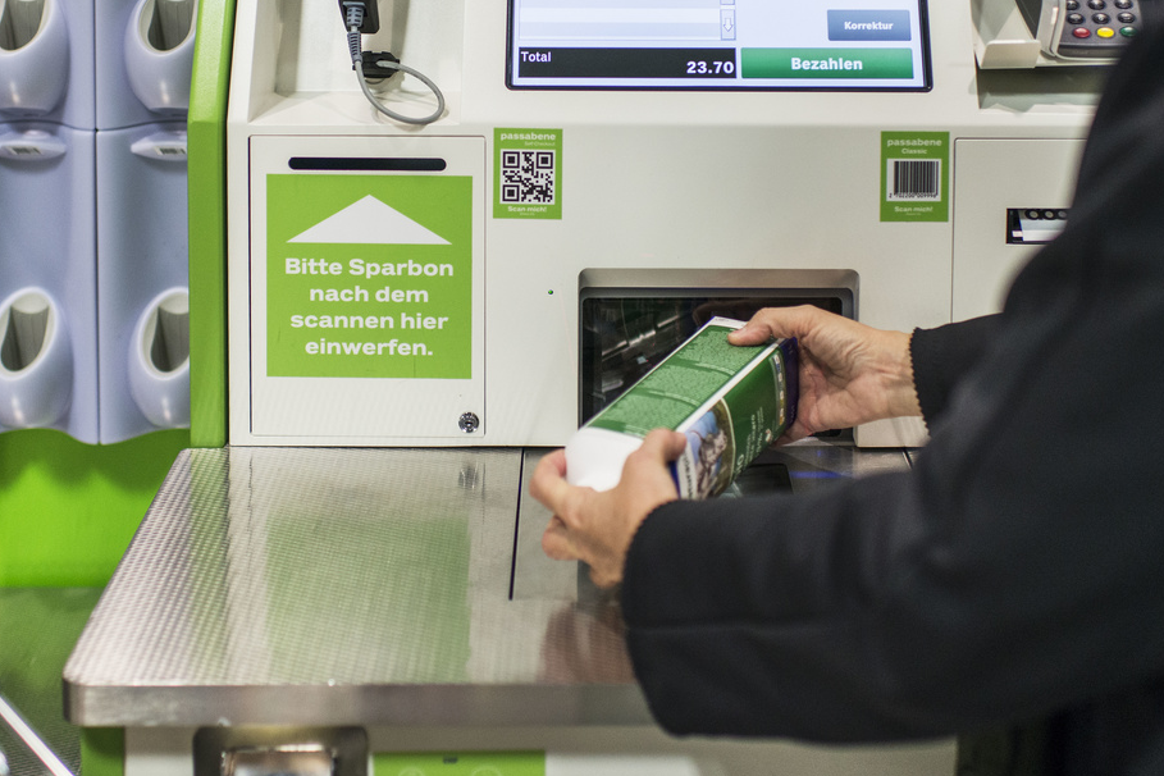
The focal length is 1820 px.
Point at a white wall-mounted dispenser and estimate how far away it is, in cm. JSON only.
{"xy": [21, 279], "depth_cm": 177.1}
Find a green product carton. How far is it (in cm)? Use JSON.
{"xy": [697, 410], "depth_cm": 128.0}
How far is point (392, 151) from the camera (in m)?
1.501
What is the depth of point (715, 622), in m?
1.081
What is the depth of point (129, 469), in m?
1.824
